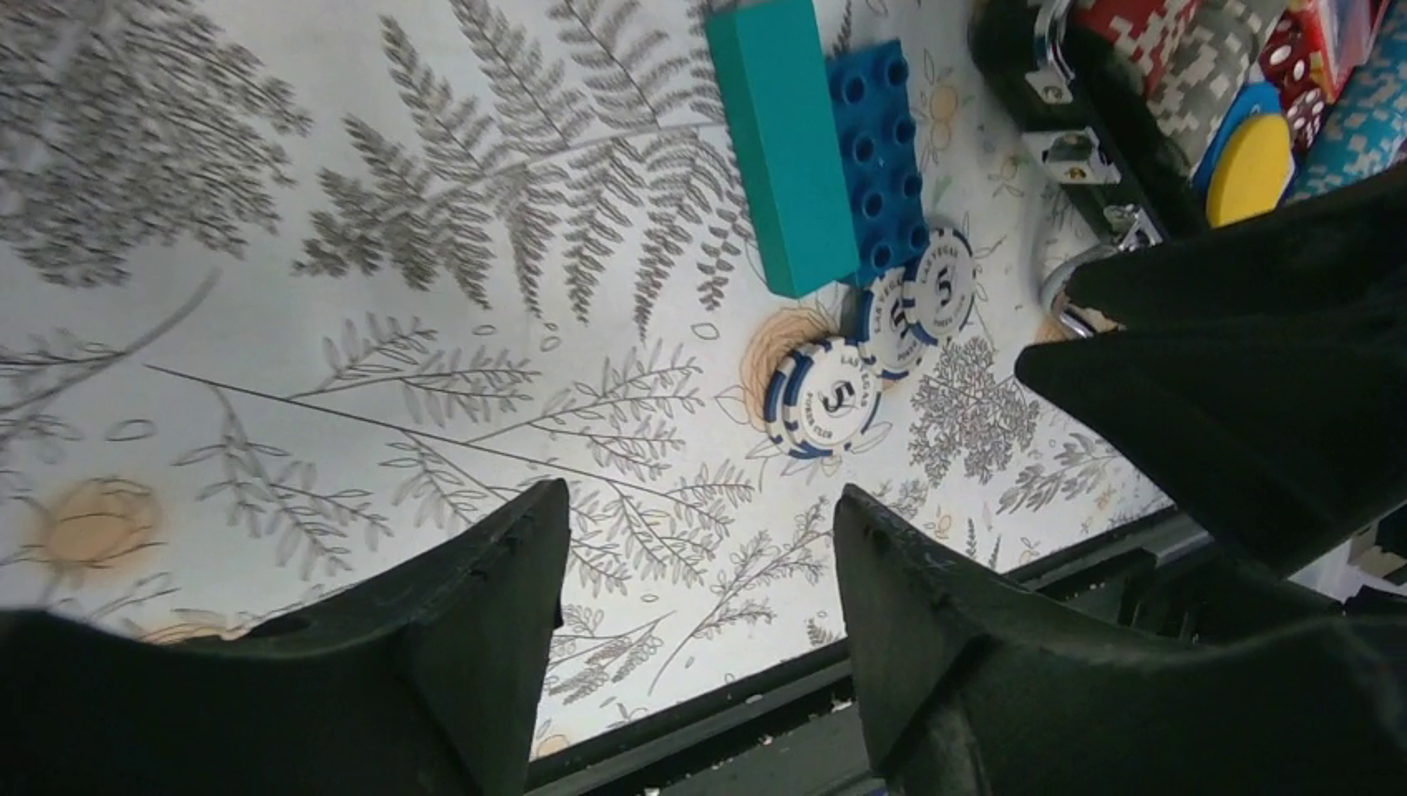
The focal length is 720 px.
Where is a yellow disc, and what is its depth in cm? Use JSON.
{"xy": [1253, 166], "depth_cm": 26.7}
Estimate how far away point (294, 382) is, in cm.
15.1
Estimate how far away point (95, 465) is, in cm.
13.7
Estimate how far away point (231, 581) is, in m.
0.155
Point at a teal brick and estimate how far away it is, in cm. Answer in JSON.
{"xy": [764, 37], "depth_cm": 17.3}
